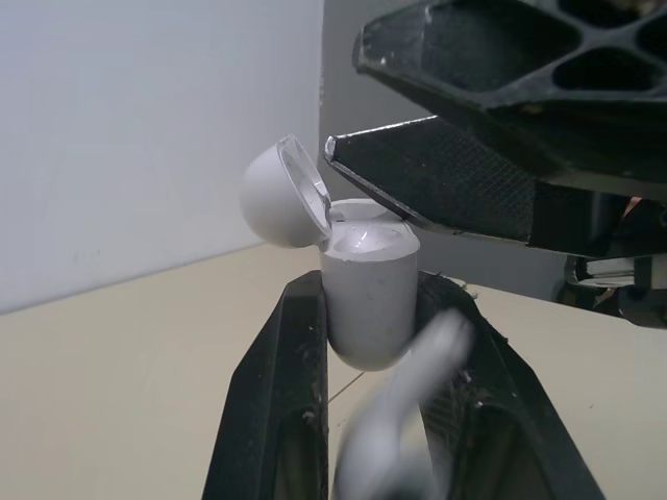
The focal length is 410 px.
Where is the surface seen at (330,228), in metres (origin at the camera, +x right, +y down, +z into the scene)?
(-0.001, -0.005, 0.082)

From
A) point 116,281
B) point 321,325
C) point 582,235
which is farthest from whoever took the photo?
point 116,281

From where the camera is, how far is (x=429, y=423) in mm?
71

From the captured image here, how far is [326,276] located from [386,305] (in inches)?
0.49

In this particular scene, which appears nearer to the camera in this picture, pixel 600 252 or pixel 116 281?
pixel 600 252

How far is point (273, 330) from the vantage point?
0.224 ft

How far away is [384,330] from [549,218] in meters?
0.043

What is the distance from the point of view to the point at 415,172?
0.279 feet

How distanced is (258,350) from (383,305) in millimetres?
25

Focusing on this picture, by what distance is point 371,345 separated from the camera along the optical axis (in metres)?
0.081

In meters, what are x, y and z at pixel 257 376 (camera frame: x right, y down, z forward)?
(-0.012, 0.019, 0.064)

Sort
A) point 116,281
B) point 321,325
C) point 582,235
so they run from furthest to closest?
point 116,281 > point 582,235 > point 321,325

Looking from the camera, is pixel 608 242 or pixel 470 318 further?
pixel 608 242

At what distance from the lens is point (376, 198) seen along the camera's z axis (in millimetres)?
87

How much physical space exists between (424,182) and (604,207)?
0.138 feet

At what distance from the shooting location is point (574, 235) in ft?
0.295

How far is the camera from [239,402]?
61 millimetres

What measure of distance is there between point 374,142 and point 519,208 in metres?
0.034

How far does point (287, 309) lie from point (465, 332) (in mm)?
31

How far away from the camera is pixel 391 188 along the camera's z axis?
3.35 inches

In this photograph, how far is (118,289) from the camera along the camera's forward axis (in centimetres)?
58.2

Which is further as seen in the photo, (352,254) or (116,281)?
(116,281)

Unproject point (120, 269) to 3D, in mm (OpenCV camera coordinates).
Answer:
(-311, 24, 595)
